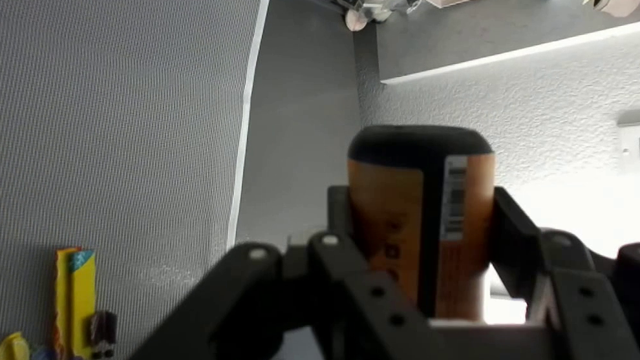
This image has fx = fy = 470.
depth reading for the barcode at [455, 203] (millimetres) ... 135
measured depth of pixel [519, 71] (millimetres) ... 675
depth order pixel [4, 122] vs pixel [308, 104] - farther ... pixel [308, 104]
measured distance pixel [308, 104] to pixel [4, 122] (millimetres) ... 399
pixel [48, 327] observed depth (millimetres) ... 402
